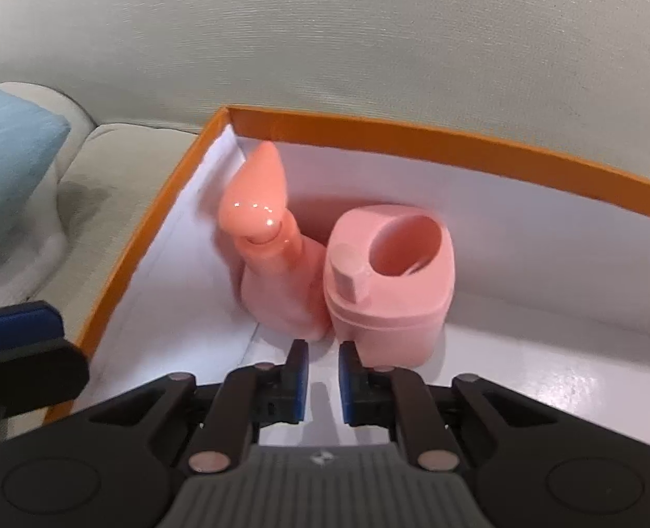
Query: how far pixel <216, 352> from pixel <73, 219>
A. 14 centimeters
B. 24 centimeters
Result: B.
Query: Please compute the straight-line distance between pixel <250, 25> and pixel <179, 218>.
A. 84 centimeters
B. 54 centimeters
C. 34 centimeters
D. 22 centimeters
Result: D.
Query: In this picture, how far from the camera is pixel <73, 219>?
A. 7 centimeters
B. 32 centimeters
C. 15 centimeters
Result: B.
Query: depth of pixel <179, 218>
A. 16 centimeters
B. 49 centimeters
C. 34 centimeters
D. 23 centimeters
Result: A.
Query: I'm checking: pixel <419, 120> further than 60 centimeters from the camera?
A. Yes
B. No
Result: B.
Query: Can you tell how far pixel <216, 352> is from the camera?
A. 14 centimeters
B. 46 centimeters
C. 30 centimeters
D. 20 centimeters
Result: D.
